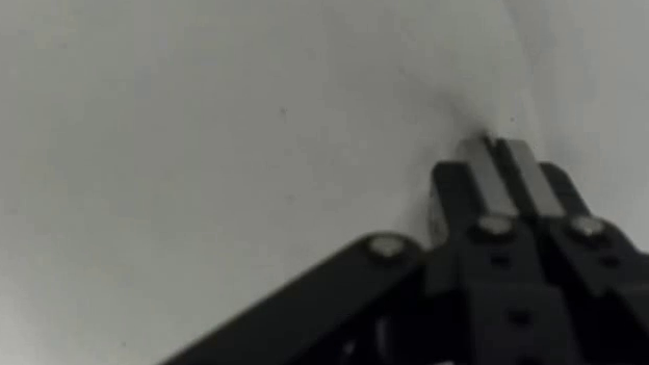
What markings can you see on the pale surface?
It is mostly plain, with a few tiny dark specks scattered on it.
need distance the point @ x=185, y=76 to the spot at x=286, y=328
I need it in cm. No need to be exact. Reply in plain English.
Close to 14 cm.
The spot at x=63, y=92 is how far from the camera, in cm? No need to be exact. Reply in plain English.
Somewhere near 22 cm.
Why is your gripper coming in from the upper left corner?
It isn't; the gripper comes in from the lower right of the view.
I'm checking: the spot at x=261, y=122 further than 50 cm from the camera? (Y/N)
N
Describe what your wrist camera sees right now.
A plain, pale grey-white surface fills most of the view, with some soft shading and a few tiny dark specks. My dark gripper comes in from the lower right, with its two fingertips close together and a dark shadow near their tips.
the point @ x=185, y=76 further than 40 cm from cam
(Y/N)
N
